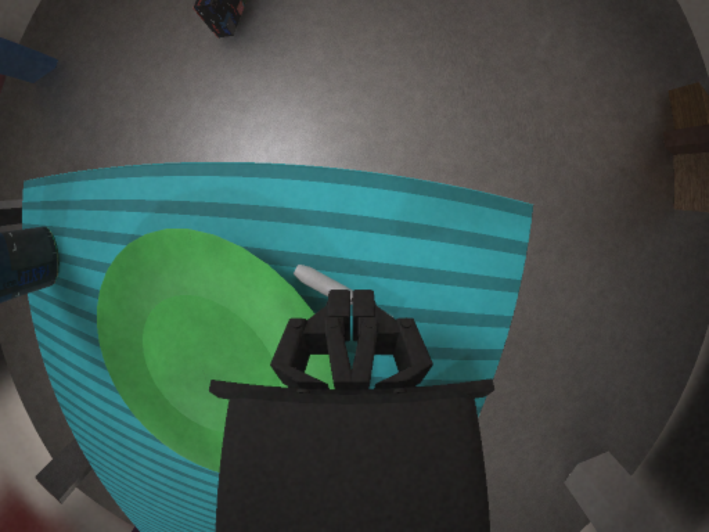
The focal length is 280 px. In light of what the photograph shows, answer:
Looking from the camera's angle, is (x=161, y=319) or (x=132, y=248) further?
(x=161, y=319)

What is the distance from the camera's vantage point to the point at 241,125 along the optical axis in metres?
1.00

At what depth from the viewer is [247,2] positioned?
2.835 ft

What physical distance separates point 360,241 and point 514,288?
11.4 centimetres

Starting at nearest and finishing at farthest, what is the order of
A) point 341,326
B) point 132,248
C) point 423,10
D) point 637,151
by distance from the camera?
point 341,326 < point 132,248 < point 423,10 < point 637,151

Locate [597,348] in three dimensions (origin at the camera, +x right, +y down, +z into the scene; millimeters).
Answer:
(1507, 511, 1191)

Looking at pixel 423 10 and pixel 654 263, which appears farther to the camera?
pixel 654 263

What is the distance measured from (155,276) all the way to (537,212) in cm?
135.1

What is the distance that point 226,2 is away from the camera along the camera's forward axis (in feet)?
2.37

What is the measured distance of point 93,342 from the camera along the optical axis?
0.18 meters

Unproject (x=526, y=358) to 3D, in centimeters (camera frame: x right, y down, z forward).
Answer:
(89.4, 47.7, 118.6)

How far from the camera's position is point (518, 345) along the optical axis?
1172 mm

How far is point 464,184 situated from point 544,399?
1339 mm

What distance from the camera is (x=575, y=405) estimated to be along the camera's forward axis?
1.27 meters

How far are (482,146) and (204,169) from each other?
3.790 feet

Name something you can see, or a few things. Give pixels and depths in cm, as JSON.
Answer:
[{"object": "plate", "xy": [193, 333], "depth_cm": 17.6}, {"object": "plug", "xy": [320, 281], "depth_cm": 16.2}]

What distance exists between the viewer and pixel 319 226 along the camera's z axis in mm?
166

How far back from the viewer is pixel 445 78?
3.137ft
